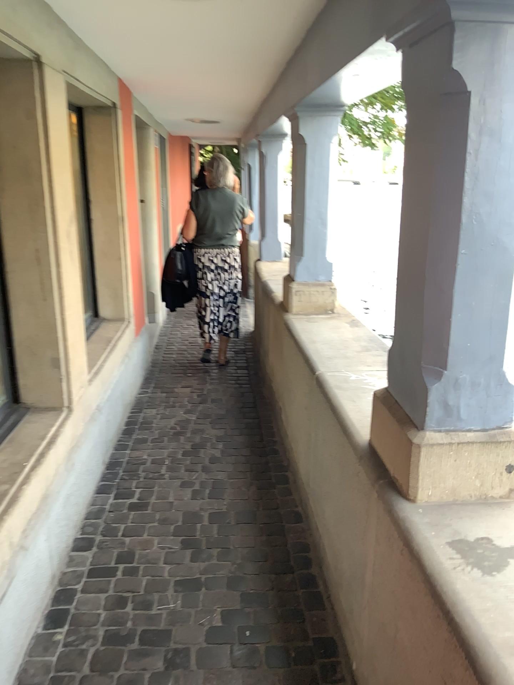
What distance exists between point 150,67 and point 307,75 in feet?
4.32

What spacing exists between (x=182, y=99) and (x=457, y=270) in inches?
146

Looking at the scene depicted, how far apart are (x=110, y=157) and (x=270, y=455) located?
2.19m

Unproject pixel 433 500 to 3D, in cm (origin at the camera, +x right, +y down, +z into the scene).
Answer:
(43, 40, 139)

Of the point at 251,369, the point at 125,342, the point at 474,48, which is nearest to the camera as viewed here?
the point at 474,48

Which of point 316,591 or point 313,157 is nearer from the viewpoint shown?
point 316,591

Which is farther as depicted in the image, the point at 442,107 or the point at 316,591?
the point at 316,591

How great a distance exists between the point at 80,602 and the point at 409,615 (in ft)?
4.19

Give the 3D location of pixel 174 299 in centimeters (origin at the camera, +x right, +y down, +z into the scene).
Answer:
(-65, -28, 451)

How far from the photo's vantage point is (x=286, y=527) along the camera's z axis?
8.18ft

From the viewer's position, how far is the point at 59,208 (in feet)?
7.60

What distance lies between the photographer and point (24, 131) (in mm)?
2135

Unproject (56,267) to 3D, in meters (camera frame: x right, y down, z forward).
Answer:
(-0.81, -0.27, 2.31)

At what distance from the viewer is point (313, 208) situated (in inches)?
123

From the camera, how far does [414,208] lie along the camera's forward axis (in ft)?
4.25

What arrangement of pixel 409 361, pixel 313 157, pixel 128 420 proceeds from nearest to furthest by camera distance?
pixel 409 361 < pixel 313 157 < pixel 128 420

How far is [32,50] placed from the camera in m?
2.08

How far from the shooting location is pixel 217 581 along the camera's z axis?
7.03 feet

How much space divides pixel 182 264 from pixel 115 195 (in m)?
0.78

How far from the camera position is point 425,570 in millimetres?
1165

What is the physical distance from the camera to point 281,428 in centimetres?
303

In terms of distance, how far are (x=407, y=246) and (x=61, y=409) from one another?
166 centimetres

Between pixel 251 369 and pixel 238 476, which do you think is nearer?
pixel 238 476
